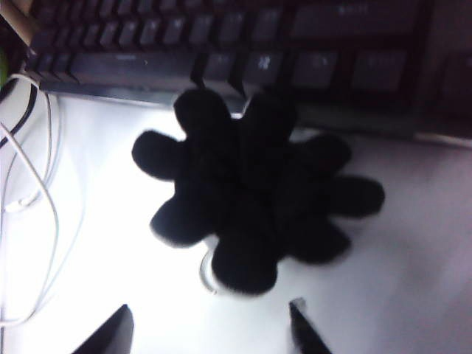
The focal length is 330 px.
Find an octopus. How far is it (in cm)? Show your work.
Pixel: (251, 192)
Edge pixels: (185, 133), (343, 253)
Span in pixels = √((343 − 185)² + (253 − 133)²) = 198 px
Physical span ≈ 7.4 cm
Depth = focal length × physical span / span in pixels = 330 × 7.4 / 198 = 12.3 cm
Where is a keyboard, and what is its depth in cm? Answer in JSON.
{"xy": [243, 51], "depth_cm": 15.0}
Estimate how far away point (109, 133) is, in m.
0.248
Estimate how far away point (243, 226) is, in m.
0.117
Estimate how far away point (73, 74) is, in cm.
22.8
